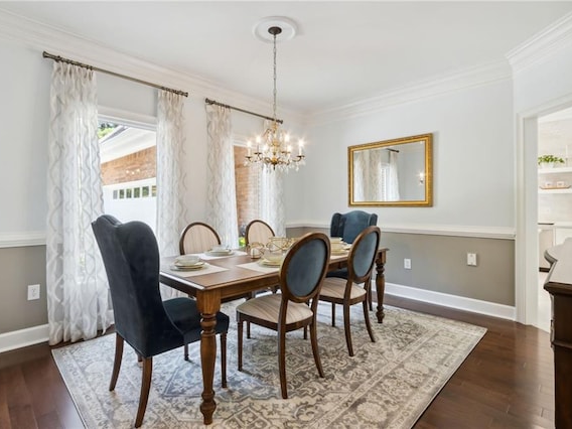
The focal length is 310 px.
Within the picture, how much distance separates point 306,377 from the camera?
82.5 inches

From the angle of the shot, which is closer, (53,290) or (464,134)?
(53,290)

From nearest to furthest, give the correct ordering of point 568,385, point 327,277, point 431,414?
point 568,385 → point 431,414 → point 327,277

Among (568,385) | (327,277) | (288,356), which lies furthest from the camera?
(327,277)

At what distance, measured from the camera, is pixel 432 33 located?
2.71 meters

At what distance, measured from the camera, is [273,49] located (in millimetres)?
2927

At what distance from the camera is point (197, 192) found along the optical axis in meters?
3.61

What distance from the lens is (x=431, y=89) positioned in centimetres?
374

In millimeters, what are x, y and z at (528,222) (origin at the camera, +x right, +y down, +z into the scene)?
(2334, 73, 3118)

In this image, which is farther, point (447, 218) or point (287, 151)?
point (447, 218)

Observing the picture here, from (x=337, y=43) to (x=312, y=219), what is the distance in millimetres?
2688

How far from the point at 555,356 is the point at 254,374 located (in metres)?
1.66

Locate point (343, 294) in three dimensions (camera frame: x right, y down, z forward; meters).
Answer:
(0.45, 0.63, 2.47)

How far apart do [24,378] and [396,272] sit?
3781 mm

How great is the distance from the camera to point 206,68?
10.9 ft

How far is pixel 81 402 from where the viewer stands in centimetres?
179

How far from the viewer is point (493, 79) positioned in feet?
11.0

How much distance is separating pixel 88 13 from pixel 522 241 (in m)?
4.28

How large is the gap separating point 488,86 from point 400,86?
0.91m

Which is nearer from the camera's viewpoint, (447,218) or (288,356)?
(288,356)

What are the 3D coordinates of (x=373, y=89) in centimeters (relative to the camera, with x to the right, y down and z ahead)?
(108, -157, 397)

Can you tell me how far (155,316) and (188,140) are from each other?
7.87 ft

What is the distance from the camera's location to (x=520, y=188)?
10.3ft
